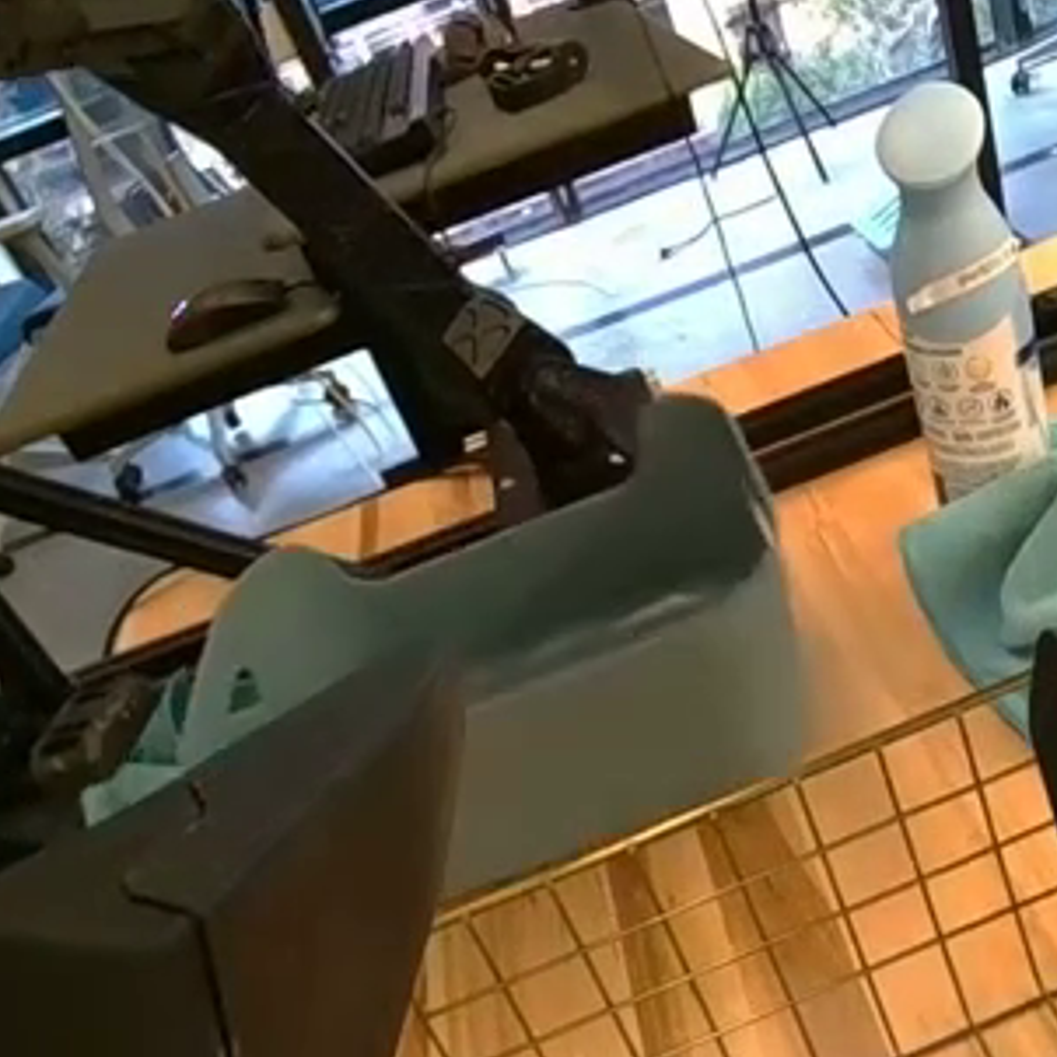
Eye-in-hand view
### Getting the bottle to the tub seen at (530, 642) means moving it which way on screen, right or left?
left

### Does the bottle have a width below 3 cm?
no

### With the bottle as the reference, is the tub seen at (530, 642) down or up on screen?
down

